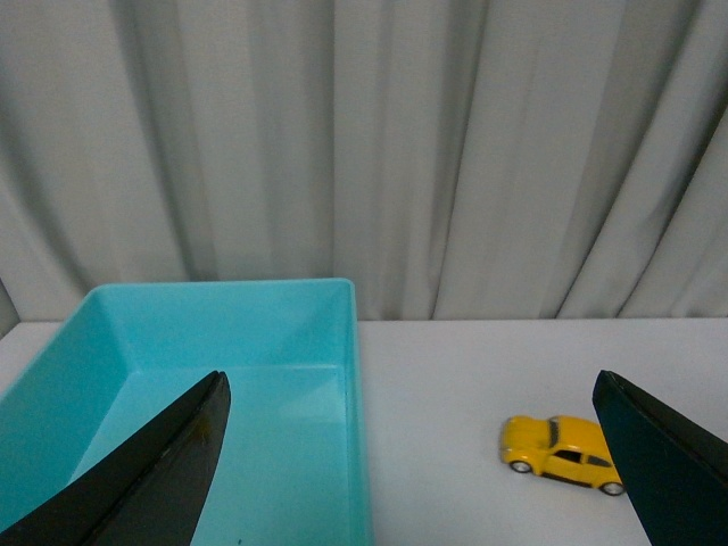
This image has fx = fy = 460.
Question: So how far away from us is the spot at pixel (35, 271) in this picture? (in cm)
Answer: About 49 cm.

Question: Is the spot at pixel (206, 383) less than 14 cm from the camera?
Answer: Yes.

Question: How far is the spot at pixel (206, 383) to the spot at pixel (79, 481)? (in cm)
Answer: About 3 cm.

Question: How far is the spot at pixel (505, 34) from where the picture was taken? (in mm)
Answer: About 361 mm.

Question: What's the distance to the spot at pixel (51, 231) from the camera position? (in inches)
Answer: About 18 in.

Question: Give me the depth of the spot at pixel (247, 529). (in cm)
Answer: About 33 cm.

